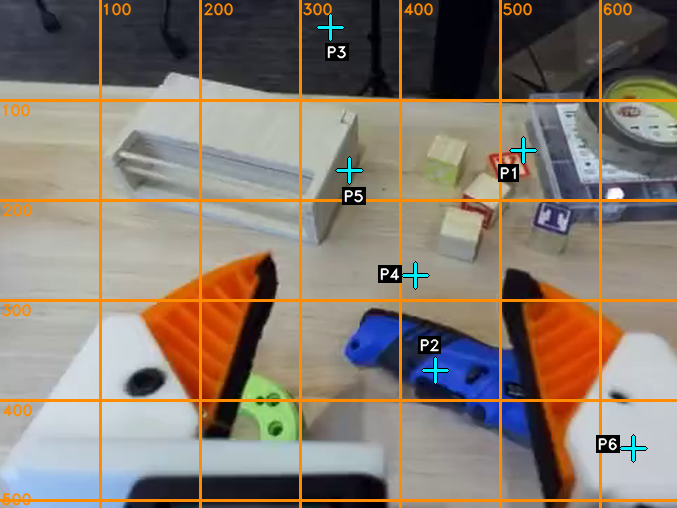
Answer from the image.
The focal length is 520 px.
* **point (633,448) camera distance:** 3.7 in.
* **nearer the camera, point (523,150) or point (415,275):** Point (415,275).
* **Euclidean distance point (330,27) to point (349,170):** 71.1 in.
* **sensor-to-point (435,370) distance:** 13.3 in.
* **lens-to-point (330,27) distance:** 81.3 in.
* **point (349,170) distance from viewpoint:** 18.3 in.
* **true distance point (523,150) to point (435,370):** 10.1 in.
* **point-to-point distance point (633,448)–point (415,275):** 12.7 in.
